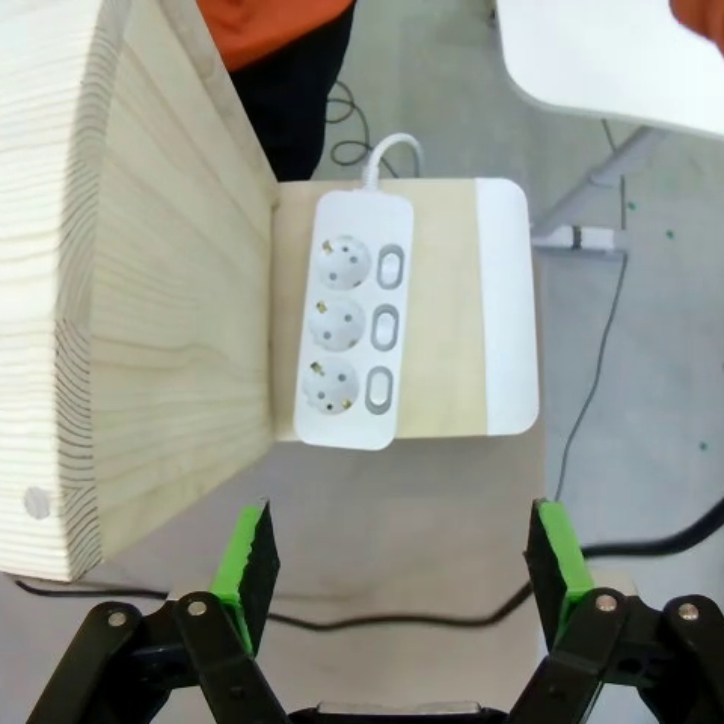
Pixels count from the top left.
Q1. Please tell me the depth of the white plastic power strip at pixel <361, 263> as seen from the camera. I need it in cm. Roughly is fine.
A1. 37 centimetres.

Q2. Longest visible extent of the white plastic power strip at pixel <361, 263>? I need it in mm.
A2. 181 millimetres.

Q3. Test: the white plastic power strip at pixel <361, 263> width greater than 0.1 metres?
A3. No.

